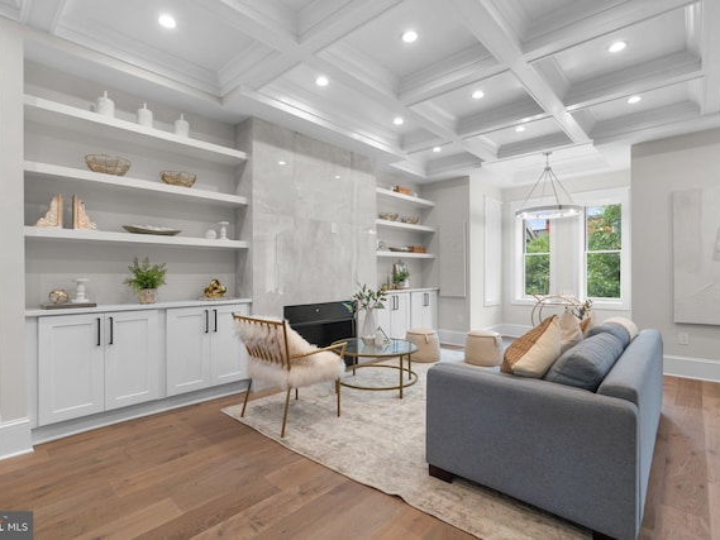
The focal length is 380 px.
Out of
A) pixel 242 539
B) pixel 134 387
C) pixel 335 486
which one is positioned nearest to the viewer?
pixel 242 539

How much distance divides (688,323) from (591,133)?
8.31 feet

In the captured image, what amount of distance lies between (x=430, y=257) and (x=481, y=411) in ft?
16.5

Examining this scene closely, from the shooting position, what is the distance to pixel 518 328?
7224mm

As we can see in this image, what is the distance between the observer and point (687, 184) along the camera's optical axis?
4.53 m

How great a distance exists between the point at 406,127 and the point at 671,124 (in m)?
2.95

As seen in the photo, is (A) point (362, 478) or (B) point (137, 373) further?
(B) point (137, 373)

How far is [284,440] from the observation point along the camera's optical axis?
2.72 metres

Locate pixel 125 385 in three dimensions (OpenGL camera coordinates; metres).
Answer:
(-1.93, -0.95, -3.06)

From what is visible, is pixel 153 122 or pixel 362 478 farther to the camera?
pixel 153 122

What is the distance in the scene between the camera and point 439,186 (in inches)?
272

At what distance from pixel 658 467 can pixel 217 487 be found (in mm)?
2693

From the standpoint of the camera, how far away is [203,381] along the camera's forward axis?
139 inches

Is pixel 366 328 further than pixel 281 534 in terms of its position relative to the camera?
Yes

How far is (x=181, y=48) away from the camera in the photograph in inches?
124

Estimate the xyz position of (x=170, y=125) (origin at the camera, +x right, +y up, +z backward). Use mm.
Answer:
(-1885, 1432, -3700)

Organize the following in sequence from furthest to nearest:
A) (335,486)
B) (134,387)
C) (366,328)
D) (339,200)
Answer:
(339,200)
(366,328)
(134,387)
(335,486)

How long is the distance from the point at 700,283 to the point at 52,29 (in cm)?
662

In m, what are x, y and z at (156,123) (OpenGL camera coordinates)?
(-1.97, 1.42, -3.59)

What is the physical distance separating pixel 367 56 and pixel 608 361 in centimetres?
296

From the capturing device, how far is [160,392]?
3.27 metres

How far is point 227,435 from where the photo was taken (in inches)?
111

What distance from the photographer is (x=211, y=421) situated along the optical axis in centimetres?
310
